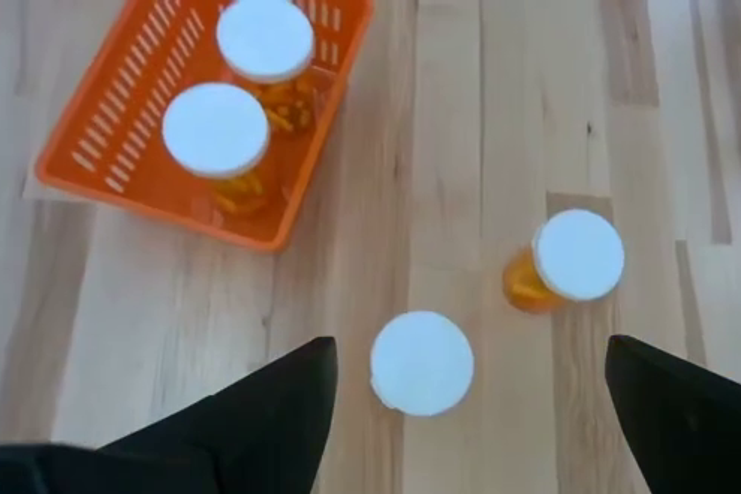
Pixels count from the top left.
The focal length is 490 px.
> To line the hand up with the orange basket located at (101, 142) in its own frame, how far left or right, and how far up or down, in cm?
left: 18 cm, up: 4 cm
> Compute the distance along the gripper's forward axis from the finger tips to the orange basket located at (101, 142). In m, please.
approx. 0.15 m
